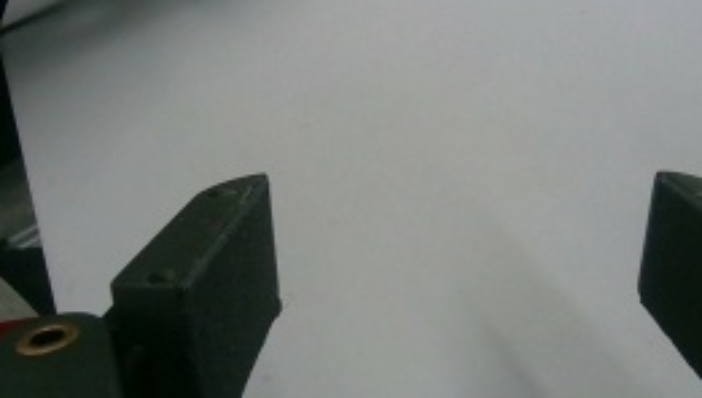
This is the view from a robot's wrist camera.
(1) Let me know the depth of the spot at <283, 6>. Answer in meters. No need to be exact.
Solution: 0.33 metres.
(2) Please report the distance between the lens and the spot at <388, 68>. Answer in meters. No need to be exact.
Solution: 0.27 metres.
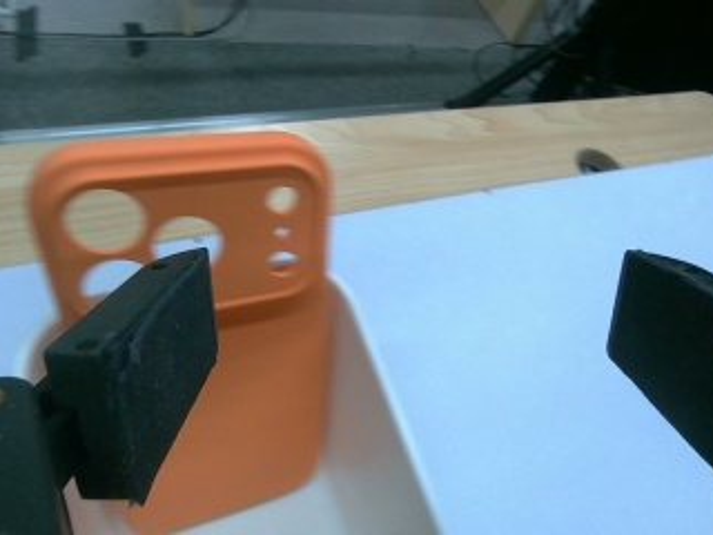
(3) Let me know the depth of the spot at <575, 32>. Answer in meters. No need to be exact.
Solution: 1.34 metres.
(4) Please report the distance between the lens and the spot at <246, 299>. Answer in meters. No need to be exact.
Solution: 0.15 metres.
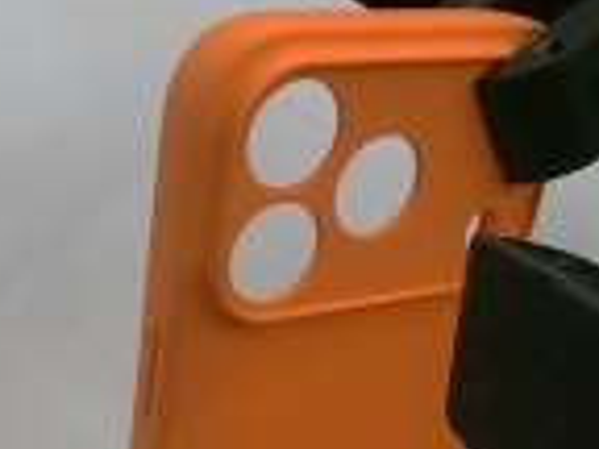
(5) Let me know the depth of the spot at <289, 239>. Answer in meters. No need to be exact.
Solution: 0.37 metres.
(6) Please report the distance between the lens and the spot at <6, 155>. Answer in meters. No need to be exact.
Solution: 0.33 metres.
